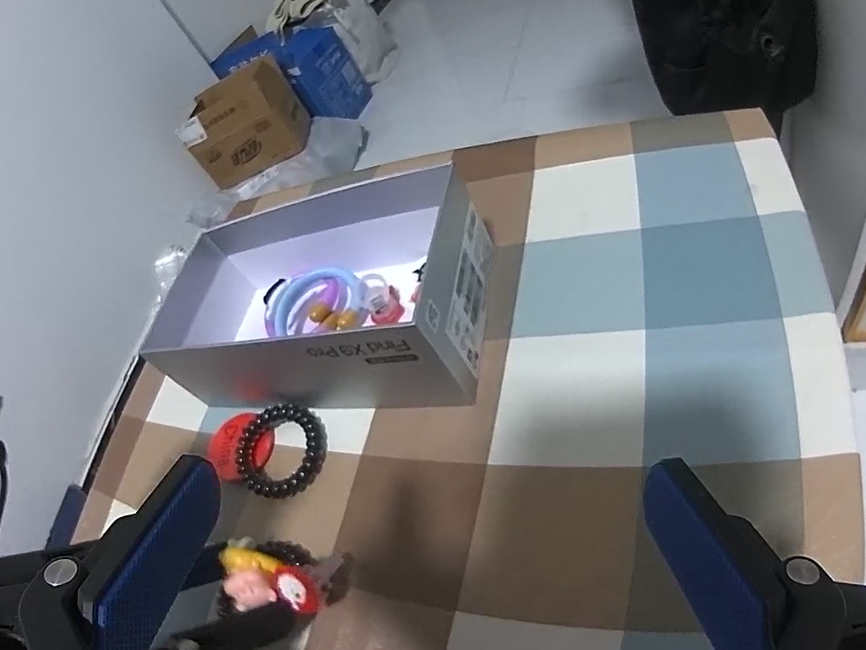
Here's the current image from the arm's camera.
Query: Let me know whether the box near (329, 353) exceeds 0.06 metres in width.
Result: yes
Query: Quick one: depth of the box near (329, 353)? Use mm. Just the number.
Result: 212
